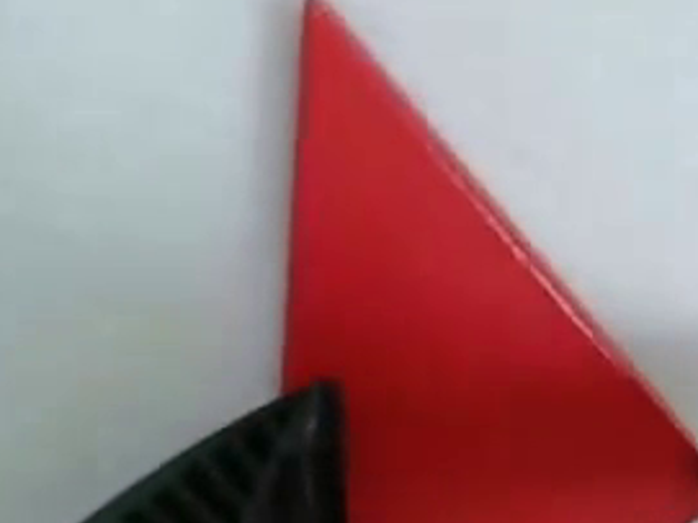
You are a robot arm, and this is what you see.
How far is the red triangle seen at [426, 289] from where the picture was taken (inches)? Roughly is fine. 5
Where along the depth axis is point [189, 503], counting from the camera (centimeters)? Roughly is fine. 10
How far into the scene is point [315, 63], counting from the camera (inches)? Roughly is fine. 4
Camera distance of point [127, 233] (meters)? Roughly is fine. 0.11
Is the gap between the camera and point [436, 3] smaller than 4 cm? Nope
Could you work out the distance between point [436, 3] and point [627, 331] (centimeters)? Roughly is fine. 4
